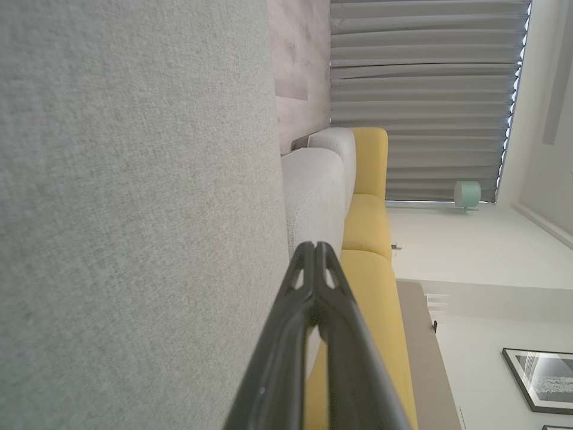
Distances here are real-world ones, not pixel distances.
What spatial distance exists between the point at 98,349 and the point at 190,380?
8.1cm

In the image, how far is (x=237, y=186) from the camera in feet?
0.847

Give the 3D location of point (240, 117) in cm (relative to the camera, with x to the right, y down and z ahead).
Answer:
(-4.0, -8.4, 26.1)

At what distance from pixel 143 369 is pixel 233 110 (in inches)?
7.71

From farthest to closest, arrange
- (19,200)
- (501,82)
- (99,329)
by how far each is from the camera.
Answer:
(501,82), (99,329), (19,200)

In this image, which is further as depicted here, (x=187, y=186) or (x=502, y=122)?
(x=502, y=122)

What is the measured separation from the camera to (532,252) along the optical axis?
2131 millimetres

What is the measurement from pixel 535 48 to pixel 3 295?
4047mm

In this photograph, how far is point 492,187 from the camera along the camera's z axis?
10.673 ft

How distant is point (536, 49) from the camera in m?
2.690

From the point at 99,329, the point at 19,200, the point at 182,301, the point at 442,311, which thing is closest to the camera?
the point at 19,200

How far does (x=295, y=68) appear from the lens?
6.071 feet

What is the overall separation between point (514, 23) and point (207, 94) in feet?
12.738

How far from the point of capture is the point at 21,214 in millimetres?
103

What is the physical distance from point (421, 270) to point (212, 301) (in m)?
2.087

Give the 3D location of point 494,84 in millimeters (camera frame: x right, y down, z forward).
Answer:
(2208, -1397, 2914)

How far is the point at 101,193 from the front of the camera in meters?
0.131

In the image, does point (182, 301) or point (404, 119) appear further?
point (404, 119)

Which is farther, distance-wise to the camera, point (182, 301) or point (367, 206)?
point (367, 206)

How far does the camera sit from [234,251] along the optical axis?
0.819 feet

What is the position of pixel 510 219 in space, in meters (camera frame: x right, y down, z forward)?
(2.339, 0.041, 2.812)

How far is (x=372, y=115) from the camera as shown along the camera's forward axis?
10.960 feet

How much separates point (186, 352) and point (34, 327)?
0.096 metres
